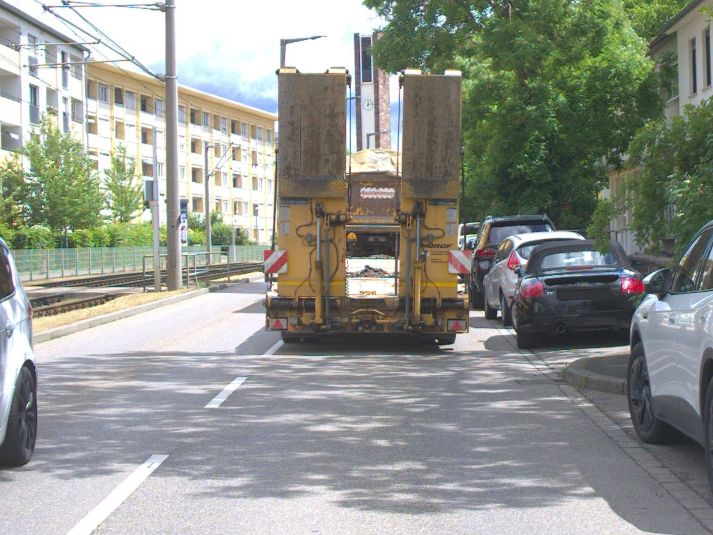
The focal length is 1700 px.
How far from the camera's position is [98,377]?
1754 cm

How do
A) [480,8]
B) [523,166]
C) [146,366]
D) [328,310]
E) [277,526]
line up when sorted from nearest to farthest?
[277,526]
[146,366]
[328,310]
[480,8]
[523,166]

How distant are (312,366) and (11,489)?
9243 mm

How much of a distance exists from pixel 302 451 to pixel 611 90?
3597 centimetres

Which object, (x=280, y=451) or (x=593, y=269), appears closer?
(x=280, y=451)

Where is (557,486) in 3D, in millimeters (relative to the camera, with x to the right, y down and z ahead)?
(1203, 1299, 10171)

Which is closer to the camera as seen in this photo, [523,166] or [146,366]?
[146,366]

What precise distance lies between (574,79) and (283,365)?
30.8 metres

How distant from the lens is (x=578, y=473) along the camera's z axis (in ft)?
35.1

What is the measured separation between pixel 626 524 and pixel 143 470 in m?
3.45

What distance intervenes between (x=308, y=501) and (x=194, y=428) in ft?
12.0

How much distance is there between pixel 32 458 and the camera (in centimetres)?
1084

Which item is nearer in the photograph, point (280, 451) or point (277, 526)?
point (277, 526)

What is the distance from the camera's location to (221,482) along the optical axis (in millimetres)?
10432

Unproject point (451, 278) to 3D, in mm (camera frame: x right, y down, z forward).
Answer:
(1158, 128, 20610)

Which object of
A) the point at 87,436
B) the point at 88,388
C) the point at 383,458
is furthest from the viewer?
the point at 88,388

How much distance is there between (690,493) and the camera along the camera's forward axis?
32.4 feet

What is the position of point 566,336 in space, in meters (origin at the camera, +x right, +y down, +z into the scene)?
(2.64, 0.86, 21.37)

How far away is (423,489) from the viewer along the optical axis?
33.5 feet

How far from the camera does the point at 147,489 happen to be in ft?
32.9

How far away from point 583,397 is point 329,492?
5.97m

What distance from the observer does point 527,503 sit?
9.56m

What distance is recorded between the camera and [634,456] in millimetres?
11539
